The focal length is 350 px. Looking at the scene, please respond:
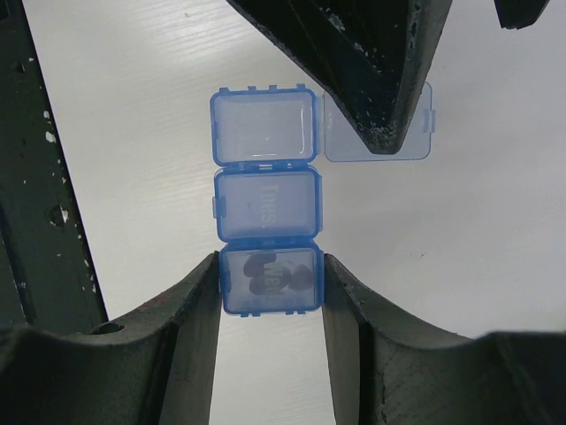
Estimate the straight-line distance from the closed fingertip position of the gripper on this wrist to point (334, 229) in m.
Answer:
0.140

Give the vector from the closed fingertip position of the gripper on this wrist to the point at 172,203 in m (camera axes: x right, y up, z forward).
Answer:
(-0.087, 0.030, 0.134)

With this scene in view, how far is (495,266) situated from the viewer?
27.9 centimetres

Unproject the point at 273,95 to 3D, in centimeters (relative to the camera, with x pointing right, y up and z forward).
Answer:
(-0.3, 4.1, 11.8)

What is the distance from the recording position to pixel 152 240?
0.940 ft

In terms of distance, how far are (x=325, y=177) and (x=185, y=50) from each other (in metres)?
0.150

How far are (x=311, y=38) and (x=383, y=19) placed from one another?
29mm

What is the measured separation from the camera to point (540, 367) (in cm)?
3.2

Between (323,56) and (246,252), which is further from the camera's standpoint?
(246,252)

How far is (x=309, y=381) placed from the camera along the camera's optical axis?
292 millimetres

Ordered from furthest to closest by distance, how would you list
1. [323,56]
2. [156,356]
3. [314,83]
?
[314,83] > [323,56] > [156,356]

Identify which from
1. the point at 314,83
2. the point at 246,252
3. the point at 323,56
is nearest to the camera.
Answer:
the point at 323,56

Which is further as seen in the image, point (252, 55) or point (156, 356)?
point (252, 55)

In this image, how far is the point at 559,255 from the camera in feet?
0.908

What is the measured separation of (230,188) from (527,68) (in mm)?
273

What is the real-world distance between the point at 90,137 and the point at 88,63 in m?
0.059

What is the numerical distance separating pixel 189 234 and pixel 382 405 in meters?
0.240

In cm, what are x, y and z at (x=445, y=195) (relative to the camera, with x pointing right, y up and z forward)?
(13.0, 1.6, 27.6)

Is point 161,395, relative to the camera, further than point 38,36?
No

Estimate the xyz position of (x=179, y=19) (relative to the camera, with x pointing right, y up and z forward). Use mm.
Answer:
(-82, 155, 271)

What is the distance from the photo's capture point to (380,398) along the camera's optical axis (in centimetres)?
6.5

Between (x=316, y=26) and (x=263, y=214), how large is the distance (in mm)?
62

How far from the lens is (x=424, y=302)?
0.930ft

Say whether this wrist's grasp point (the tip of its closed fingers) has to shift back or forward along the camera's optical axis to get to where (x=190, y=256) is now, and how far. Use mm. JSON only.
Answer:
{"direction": "forward", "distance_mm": 138}

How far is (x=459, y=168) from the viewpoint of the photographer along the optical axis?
0.274 meters

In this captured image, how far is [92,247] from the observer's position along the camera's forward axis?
11.36 inches

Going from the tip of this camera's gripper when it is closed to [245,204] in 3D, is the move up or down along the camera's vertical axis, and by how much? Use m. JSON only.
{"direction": "up", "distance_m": 0.024}
